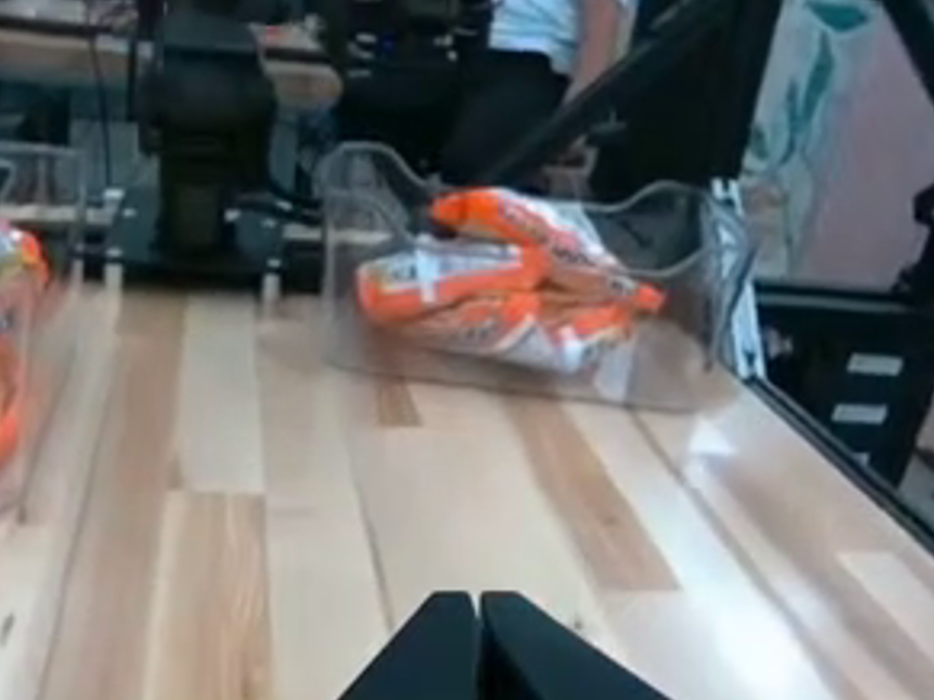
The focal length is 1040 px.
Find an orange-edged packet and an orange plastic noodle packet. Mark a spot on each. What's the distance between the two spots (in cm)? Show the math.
Orange-edged packet: pixel (428, 277), depth ~ 61.2 cm
Orange plastic noodle packet: pixel (492, 213), depth ~ 62.7 cm
Difference across the image ~ 5.7 cm
Depth difference = 62.7 - 61.2 = 1.5 cm
Total distance = sqrt(difference across the image**2 + depth difference**2) = sqrt(5.7**2 + 1.5**2) = 5.9 cm
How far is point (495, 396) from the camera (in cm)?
61.8
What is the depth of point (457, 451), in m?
0.543
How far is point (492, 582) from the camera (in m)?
0.434
